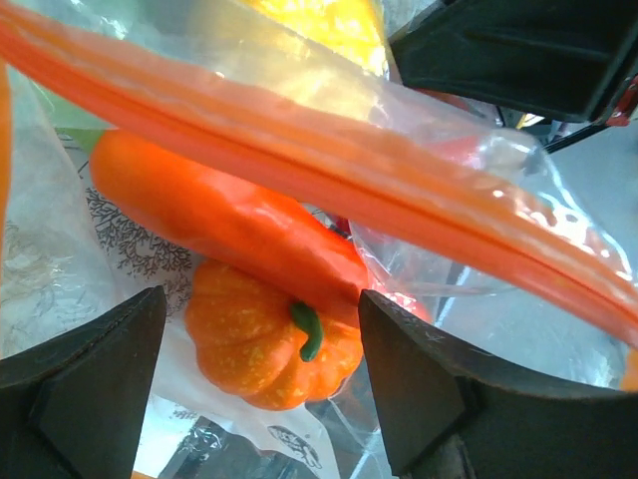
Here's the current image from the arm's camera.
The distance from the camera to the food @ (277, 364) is 16.7 cm.
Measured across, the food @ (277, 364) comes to 4.8 cm.
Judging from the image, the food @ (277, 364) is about 7.5 cm long.
